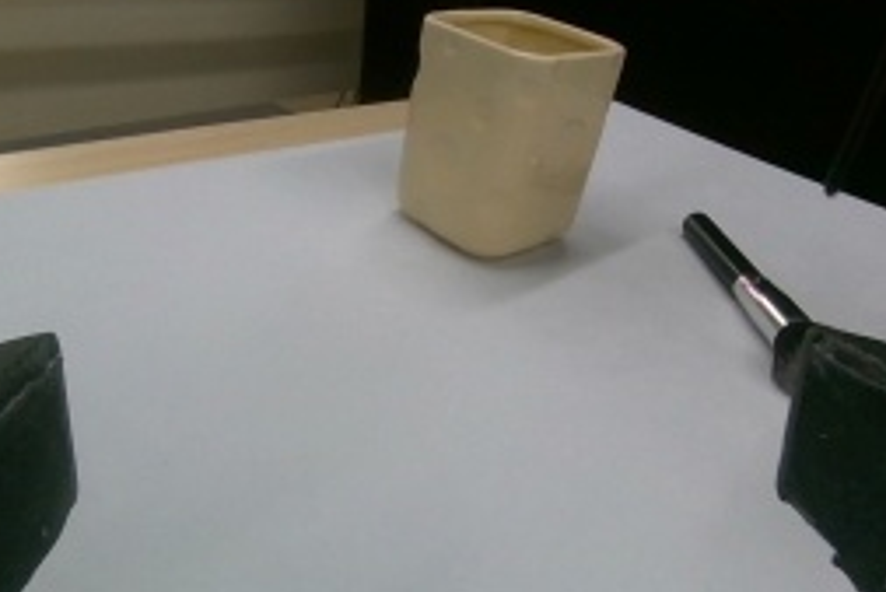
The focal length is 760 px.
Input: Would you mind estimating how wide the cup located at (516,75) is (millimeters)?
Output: About 95mm.
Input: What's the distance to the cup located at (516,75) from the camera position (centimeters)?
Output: About 34.1cm.
